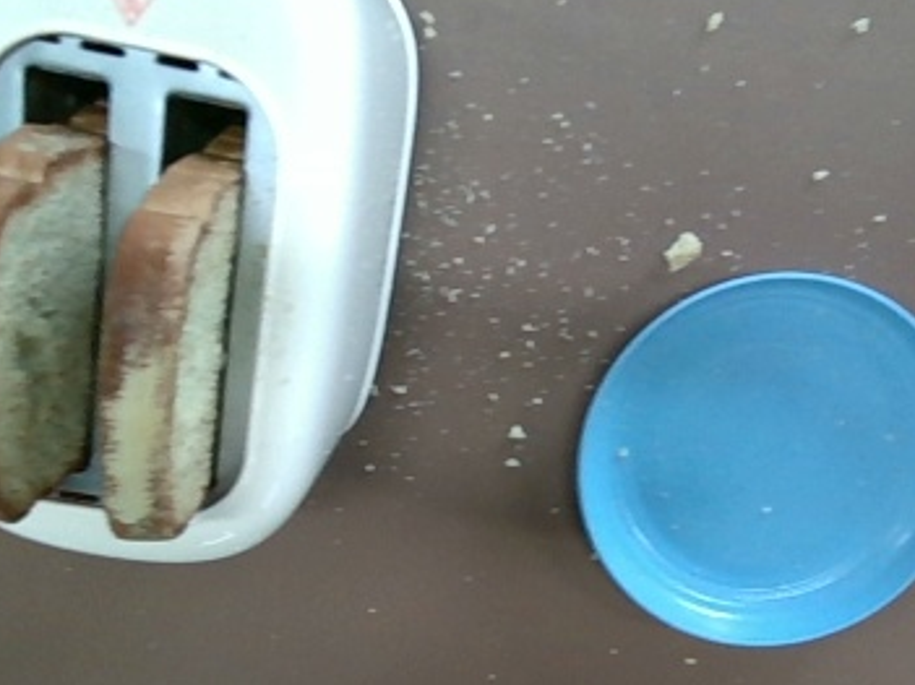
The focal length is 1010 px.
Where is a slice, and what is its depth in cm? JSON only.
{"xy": [1, 345], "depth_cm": 26.6}
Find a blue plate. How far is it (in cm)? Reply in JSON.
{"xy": [778, 436], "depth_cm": 52.0}
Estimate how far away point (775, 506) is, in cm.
53.2
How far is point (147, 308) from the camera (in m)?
0.254
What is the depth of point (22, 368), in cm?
28.1
